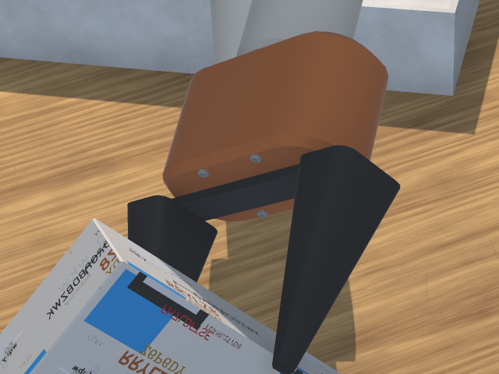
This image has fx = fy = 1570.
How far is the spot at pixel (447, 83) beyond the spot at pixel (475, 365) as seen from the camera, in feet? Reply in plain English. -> About 0.9 feet further away.
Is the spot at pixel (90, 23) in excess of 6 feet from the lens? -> no
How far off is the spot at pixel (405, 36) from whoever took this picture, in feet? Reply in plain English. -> 4.1 feet from the camera.
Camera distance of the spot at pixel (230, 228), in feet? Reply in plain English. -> Looks like 3.7 feet.
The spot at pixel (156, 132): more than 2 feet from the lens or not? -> yes
